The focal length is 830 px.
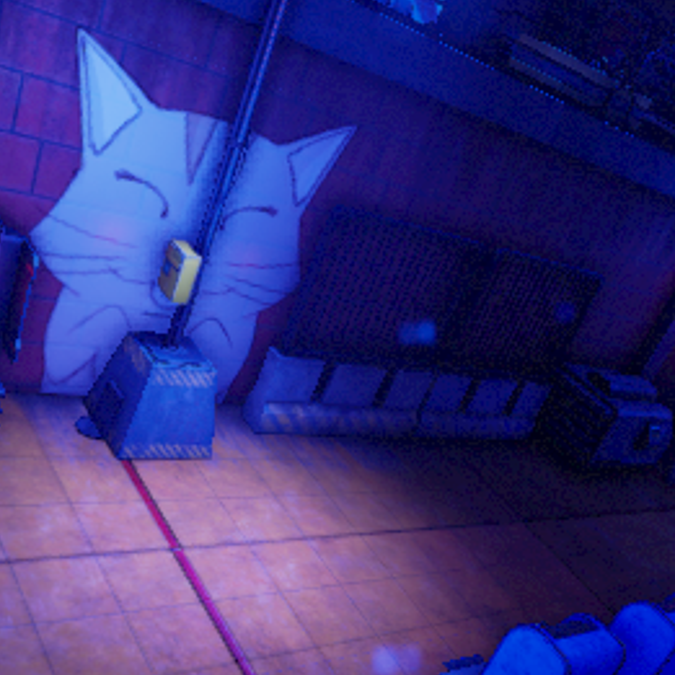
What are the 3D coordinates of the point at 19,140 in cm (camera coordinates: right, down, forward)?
(-269, -160, 779)

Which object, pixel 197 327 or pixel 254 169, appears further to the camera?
pixel 197 327

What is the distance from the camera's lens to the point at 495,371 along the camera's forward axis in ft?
39.3

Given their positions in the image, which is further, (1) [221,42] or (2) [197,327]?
(2) [197,327]

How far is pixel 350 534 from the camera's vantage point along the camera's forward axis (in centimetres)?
877

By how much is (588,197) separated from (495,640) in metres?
6.60

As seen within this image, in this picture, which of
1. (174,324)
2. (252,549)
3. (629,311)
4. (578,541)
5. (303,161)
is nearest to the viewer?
(252,549)

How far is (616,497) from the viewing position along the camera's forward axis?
12.4 m

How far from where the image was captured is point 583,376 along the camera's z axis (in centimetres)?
1300

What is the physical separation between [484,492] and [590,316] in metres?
4.04

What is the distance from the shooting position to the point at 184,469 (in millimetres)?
8744

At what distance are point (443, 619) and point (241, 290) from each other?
4294 mm

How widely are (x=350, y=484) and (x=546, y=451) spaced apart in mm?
4595

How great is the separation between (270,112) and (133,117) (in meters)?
1.37

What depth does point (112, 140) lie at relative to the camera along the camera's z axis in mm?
8179

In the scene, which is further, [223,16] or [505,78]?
[505,78]

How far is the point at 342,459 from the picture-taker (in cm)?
1022

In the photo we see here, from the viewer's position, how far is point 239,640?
672 centimetres

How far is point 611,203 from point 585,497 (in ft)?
14.1

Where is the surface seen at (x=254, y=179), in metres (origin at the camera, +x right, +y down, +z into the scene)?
(-0.81, -1.55, 9.09)

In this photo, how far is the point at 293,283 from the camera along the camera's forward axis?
1000 cm

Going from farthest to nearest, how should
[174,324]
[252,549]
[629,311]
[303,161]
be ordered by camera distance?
[629,311], [303,161], [174,324], [252,549]

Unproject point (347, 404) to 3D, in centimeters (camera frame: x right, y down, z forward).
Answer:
(17, 92, 1063)
